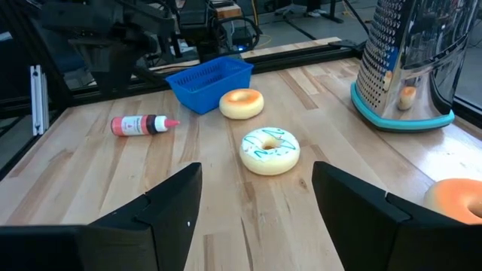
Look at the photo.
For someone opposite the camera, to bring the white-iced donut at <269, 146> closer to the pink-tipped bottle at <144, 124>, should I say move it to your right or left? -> right
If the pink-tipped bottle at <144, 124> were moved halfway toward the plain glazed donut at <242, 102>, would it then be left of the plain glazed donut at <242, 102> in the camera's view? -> yes
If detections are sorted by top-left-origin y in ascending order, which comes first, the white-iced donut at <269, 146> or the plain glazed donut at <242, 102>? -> the plain glazed donut
